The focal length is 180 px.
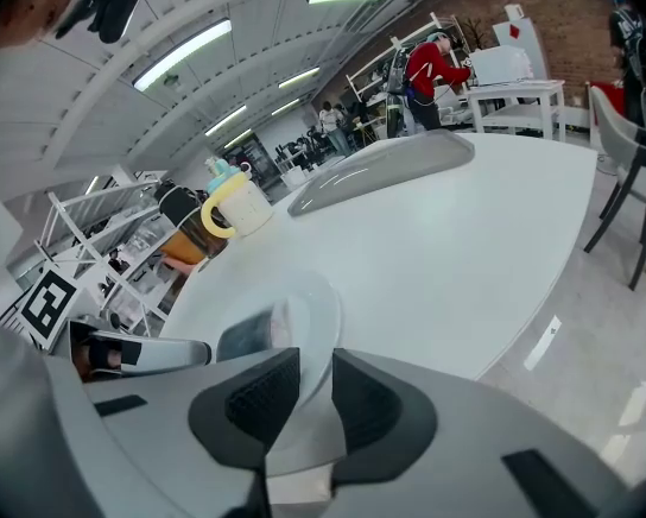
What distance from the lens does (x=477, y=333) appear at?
0.081 m

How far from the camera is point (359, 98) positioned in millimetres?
3779

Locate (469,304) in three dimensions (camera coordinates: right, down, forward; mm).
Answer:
(94, 29, 95)

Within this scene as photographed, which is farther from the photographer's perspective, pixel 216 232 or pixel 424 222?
pixel 216 232

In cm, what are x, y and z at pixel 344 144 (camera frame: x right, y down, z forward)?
(52.3, -268.1, 379.0)

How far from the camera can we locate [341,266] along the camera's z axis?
0.182 meters

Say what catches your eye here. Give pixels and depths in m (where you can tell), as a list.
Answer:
- grey mat (380, 168): 0.322 m
- chair (639, 138)

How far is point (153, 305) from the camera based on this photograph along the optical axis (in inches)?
46.34

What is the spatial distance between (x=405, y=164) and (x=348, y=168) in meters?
0.188

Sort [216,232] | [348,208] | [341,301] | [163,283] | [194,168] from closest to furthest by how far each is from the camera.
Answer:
1. [341,301]
2. [348,208]
3. [216,232]
4. [163,283]
5. [194,168]

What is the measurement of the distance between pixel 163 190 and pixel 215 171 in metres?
0.163

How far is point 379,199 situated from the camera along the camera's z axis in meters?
0.245

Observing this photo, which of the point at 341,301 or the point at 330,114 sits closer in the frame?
the point at 341,301

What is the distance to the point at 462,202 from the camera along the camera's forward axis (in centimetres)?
15.8

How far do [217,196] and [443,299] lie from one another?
1.533 ft

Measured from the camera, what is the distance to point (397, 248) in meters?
0.162

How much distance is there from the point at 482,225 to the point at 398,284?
0.096 meters

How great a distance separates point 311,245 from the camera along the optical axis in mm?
244
